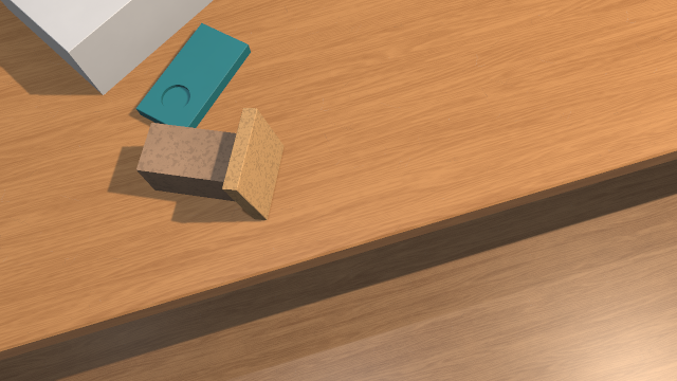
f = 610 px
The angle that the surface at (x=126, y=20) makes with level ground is 90°.
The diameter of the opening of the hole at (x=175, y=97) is 29 millimeters.
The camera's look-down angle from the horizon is 68°.
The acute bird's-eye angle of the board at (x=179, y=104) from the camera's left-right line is 60°.
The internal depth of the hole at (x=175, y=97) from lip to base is 4 millimeters.
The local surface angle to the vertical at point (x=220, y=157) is 90°.
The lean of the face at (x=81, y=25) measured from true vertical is 90°.
